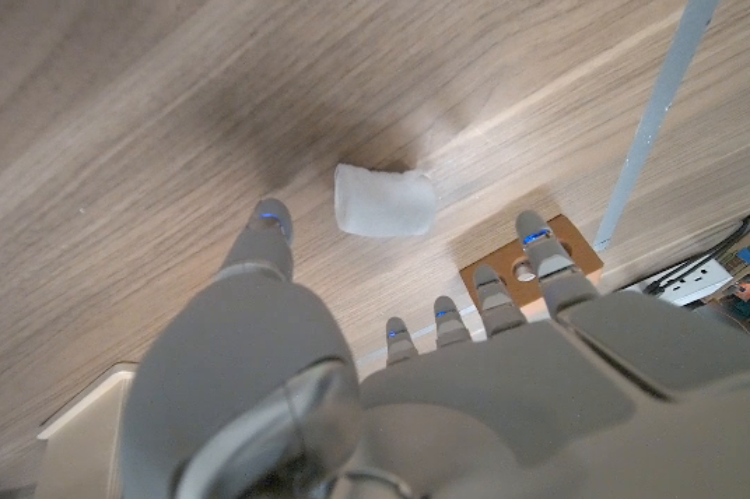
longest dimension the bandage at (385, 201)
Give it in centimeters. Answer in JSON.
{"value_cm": 5.7}
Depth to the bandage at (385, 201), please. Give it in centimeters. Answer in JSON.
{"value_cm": 15.9}
